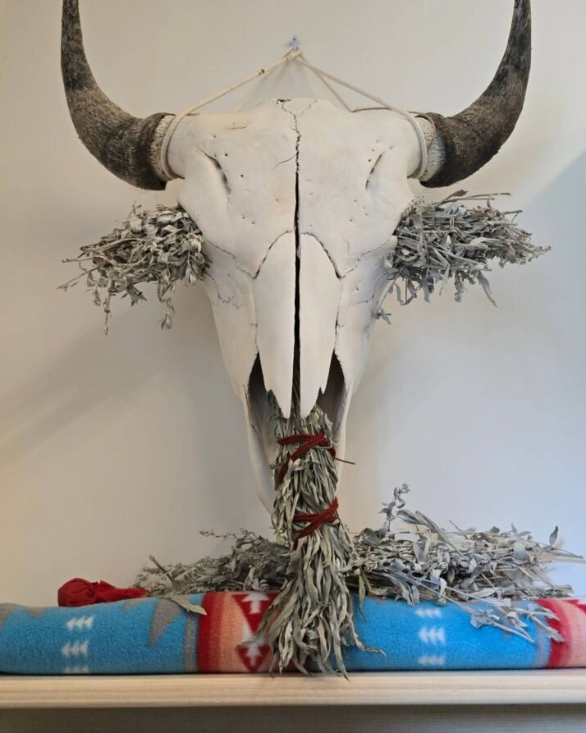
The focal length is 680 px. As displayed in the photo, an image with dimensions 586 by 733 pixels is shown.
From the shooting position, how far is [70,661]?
593mm

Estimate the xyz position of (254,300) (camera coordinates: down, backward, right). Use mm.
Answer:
(-66, -684, -38)

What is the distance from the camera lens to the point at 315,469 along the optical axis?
0.65m

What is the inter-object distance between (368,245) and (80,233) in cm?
54

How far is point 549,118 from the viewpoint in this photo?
1089 mm

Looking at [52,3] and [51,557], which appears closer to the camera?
[51,557]

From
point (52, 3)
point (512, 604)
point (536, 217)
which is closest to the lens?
point (512, 604)

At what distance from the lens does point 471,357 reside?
3.18 feet

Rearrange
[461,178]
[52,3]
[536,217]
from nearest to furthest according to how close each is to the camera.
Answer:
1. [461,178]
2. [536,217]
3. [52,3]

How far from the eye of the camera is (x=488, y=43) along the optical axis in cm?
112

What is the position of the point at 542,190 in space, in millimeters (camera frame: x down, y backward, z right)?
(-269, -1046, 383)

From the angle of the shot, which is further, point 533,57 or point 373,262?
point 533,57

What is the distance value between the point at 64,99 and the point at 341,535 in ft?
2.96

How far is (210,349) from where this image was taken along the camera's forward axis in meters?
0.98

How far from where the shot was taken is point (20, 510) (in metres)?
0.93

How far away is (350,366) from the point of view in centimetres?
70

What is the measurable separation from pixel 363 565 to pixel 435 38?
0.89 meters

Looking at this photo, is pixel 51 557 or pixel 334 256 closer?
pixel 334 256

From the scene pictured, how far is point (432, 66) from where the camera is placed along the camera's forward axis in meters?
1.11

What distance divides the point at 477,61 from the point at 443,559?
2.72 feet

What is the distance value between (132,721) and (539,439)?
0.61 meters

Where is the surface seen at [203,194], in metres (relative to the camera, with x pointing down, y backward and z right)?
(-0.19, -0.74, -0.10)

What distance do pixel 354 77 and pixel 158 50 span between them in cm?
34
